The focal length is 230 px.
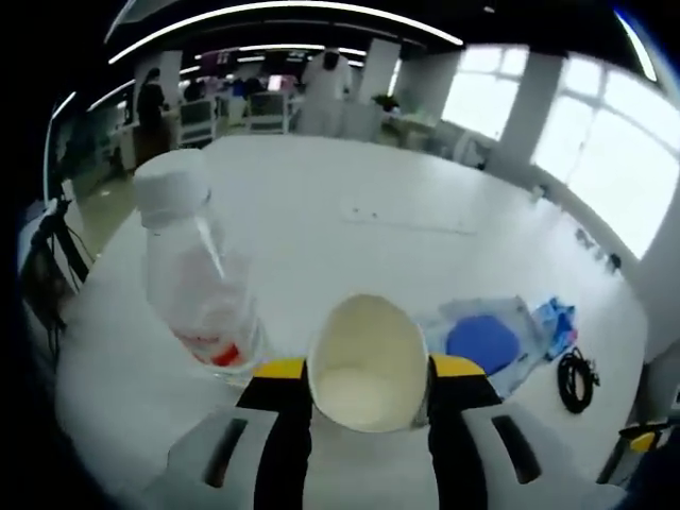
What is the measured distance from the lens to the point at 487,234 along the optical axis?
0.45 metres

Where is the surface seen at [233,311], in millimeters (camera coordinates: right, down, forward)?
(-61, 24, 92)

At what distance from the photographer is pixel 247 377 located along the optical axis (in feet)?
0.44

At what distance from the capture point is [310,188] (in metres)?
0.43

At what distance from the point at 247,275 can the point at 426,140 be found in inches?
122.81

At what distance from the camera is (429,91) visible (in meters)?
3.71

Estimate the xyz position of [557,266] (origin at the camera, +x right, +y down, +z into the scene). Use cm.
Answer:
(53.2, 1.2, 44.9)

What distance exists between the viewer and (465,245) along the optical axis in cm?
39.1

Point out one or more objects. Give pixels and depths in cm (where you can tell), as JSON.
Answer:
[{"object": "broad white table", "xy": [352, 203], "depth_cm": 41.1}, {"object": "blue disc", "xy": [483, 340], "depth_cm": 22.0}, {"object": "cream paper cup", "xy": [368, 360], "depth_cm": 10.9}, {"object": "clear water bottle", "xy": [200, 287]}]

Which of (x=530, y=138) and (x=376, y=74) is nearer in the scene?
(x=530, y=138)

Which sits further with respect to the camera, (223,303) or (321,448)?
(321,448)

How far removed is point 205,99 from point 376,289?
105.02 inches

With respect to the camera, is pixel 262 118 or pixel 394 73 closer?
pixel 262 118

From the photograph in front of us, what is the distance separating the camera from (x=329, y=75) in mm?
1634

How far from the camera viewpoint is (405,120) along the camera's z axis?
287.1 cm

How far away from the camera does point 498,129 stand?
234.5 centimetres

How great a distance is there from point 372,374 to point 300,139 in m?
0.82

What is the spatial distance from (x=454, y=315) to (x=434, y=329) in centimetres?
3.6
